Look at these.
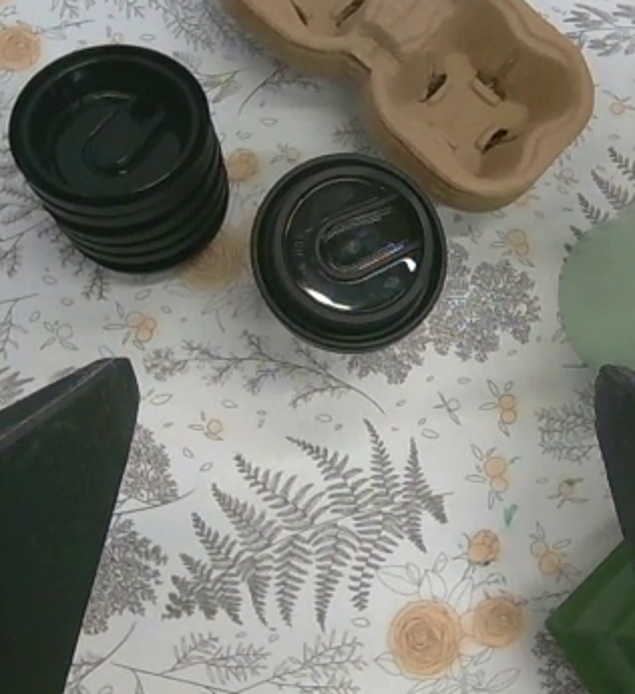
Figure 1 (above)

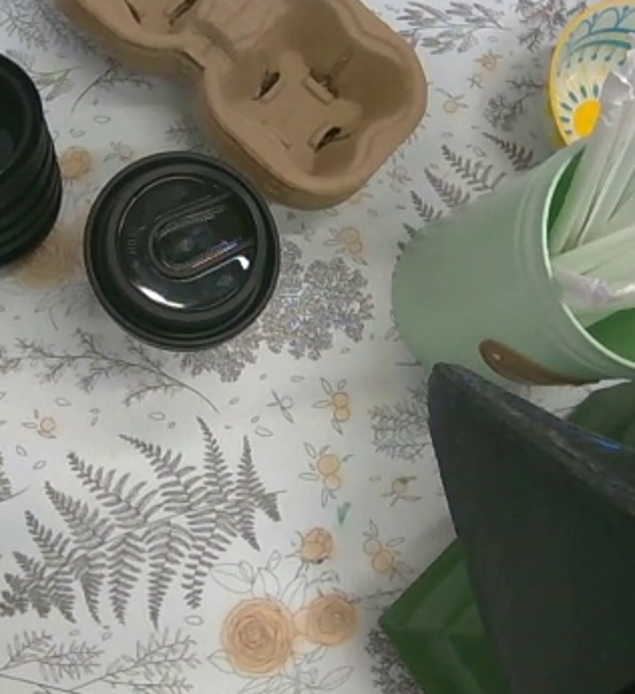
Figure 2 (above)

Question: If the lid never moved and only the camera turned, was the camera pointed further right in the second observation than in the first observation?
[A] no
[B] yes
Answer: B

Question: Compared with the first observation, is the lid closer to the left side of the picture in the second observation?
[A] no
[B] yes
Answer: B

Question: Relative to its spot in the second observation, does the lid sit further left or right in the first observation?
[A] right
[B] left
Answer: A

